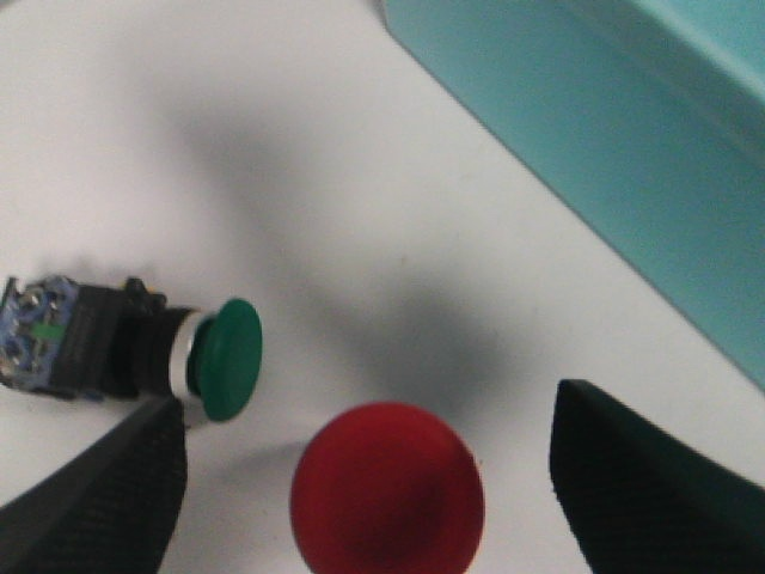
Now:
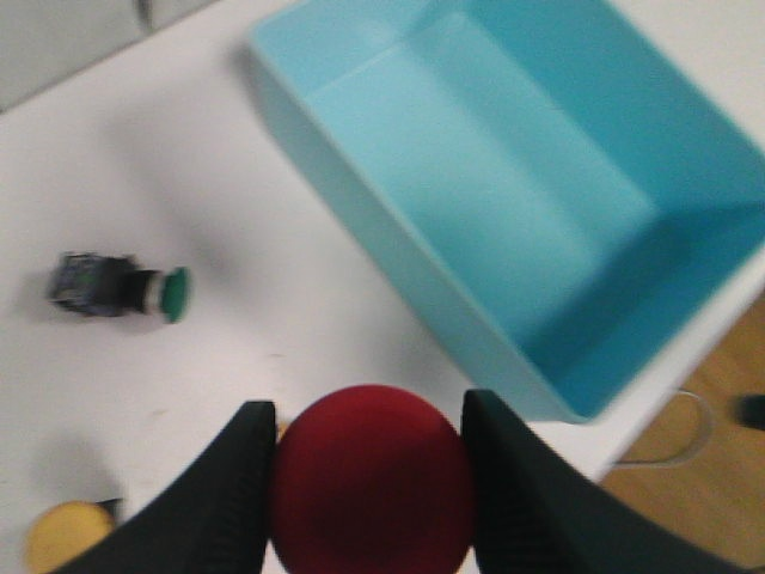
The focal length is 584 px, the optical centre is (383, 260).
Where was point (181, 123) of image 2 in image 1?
[239, 27]
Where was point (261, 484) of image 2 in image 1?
on the gripper
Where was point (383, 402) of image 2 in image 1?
on the gripper
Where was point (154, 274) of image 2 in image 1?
[185, 318]
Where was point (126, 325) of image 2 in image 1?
hidden
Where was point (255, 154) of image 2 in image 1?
[372, 71]
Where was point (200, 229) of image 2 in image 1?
[276, 216]
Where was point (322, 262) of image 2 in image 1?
[514, 271]
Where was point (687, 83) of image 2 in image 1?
out of view
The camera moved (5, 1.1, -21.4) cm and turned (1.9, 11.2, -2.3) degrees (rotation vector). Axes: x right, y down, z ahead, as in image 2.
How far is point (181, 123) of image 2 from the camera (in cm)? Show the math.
Match in image 1: (239, 27)
Lens distortion: small
Corrected for the turn = (239, 27) rotated by (-1.9, -11.2, 2.3) degrees = (123, 26)
Parallax in y = 26 - 123 = -97 px
Pixels from centre = 26 - 260 = -234 px
Depth = (focal length * move down - pixels from centre * move ahead) / parallax = (584 * 1.1 - (-234) * (-21.4)) / (-97) = (642.4 - 5007.6) / (-97) = -4365.2 / (-97) = 45.0 cm
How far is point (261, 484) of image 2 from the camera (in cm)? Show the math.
Match in image 1: it moves with the camera, so can't triangulate
Estimated depth ~ 9.1 cm
